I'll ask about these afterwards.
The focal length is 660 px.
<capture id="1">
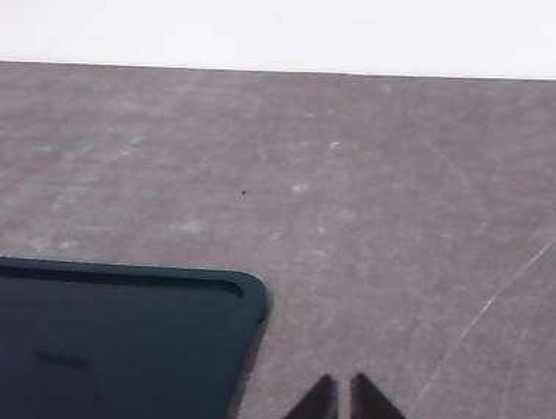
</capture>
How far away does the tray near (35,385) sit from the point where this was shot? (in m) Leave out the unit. 0.311
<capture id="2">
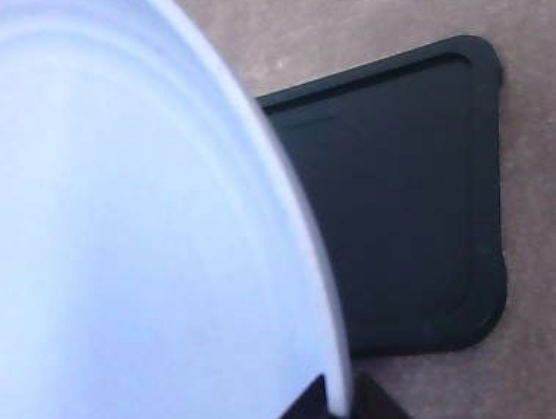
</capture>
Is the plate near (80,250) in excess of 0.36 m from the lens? no
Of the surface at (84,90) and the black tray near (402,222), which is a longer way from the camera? black tray near (402,222)
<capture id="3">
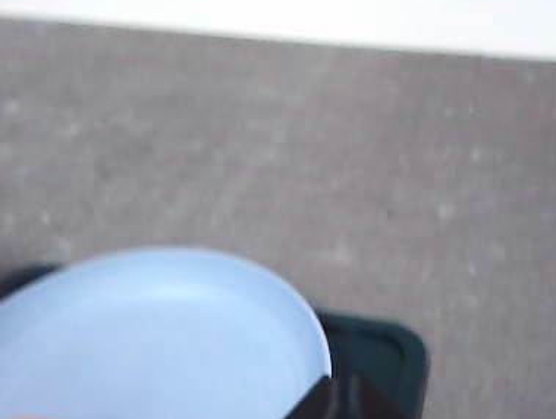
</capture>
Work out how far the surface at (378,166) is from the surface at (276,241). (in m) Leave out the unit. 0.121
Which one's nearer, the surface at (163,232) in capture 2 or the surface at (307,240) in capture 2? surface at (307,240) in capture 2
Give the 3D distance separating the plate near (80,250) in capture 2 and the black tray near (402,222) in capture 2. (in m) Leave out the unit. 0.169
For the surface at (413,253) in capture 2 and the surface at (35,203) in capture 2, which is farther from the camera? surface at (413,253) in capture 2
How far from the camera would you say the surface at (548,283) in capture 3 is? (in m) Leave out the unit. 0.410
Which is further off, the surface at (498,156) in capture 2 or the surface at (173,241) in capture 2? surface at (498,156) in capture 2
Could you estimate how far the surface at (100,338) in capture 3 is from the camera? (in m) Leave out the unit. 0.386
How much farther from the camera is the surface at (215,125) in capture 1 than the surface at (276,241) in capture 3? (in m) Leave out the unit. 0.142
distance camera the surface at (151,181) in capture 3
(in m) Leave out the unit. 0.536
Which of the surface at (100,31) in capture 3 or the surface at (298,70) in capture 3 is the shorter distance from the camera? surface at (298,70) in capture 3
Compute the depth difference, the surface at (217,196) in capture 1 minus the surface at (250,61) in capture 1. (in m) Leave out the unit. -0.261
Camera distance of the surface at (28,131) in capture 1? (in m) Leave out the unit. 0.602
